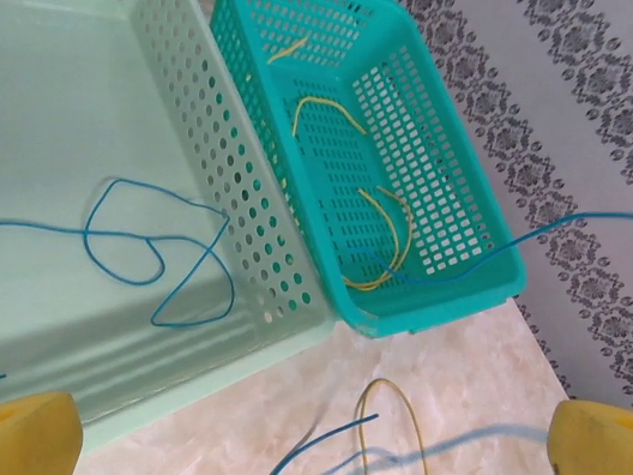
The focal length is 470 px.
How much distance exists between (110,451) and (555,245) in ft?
2.01

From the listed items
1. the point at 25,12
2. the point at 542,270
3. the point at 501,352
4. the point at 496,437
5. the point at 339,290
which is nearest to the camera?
the point at 339,290

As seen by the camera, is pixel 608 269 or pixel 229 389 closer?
pixel 229 389

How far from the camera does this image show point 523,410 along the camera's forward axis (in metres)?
0.55

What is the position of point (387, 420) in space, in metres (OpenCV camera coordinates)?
(0.064, 0.163, 0.416)

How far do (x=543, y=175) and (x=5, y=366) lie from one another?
0.65 m

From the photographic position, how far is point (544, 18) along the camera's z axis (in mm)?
604

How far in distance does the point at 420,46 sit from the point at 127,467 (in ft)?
1.61

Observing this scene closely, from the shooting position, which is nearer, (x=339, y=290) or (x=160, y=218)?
(x=339, y=290)

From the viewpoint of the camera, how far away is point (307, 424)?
0.36 meters

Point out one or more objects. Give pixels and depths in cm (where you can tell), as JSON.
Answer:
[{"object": "teal basket", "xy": [439, 161], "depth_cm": 51.2}, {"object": "desk", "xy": [236, 438], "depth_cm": 32.5}, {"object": "looped blue strand", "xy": [132, 239]}]

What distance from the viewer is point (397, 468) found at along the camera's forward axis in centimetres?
40.0

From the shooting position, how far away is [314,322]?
12.36 inches

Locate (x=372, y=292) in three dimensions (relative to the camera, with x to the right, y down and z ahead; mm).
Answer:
(55, 54, 467)

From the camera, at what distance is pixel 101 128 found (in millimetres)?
356

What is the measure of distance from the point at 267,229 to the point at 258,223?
1.1 cm

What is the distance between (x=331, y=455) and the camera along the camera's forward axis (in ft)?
1.20

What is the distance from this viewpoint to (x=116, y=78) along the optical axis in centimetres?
38.3
